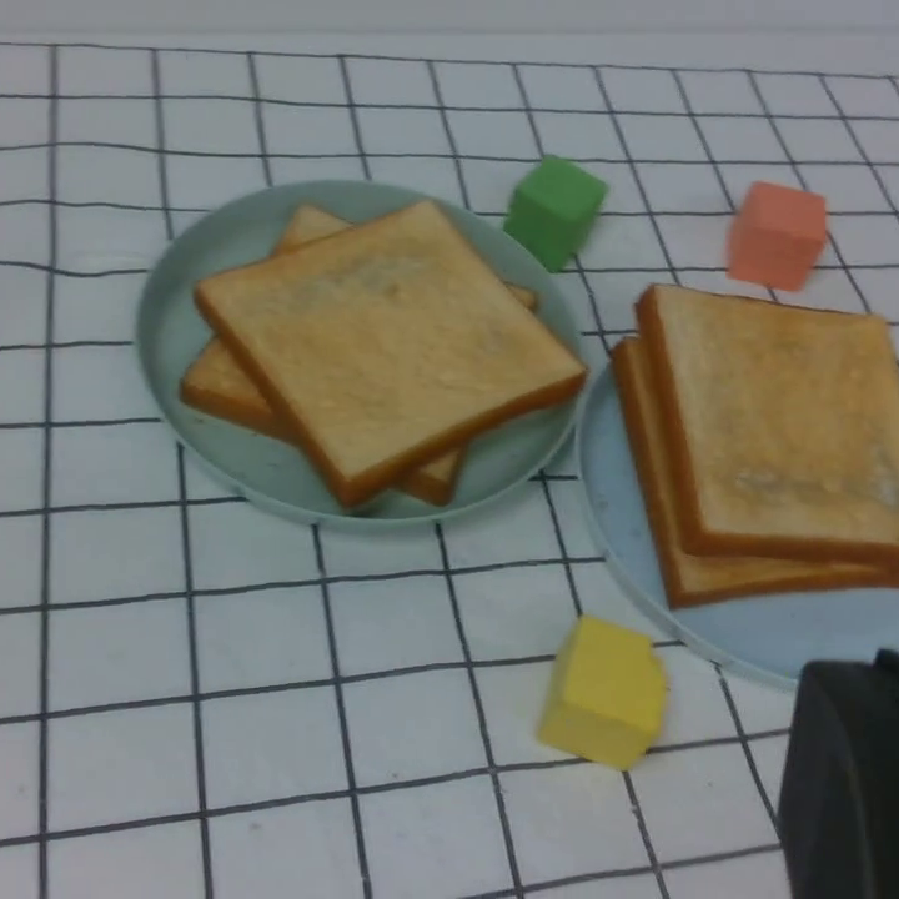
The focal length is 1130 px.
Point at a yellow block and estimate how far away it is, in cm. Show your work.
Position in the image: (606, 688)
Edge pixels: (586, 759), (629, 631)
Size in pixels = √((629 − 586)² + (759 − 631)²) = 135 px
Actual size ≈ 4.6 cm
Distance from the camera = focal length × actual size / size in pixels = 1130 × 4.6 / 135 = 38.5 cm
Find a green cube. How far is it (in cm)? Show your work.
Position in the image: (556, 201)
Edge pixels: (528, 250), (579, 167)
Size in pixels = √((579 − 528)² + (250 − 167)²) = 97 px
Actual size ≈ 4.4 cm
Distance from the camera = focal length × actual size / size in pixels = 1130 × 4.4 / 97 = 51.3 cm
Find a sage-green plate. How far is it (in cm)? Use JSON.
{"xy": [261, 466], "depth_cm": 43.4}
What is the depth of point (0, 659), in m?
0.374
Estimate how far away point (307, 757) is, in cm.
37.6
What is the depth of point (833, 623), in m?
0.445
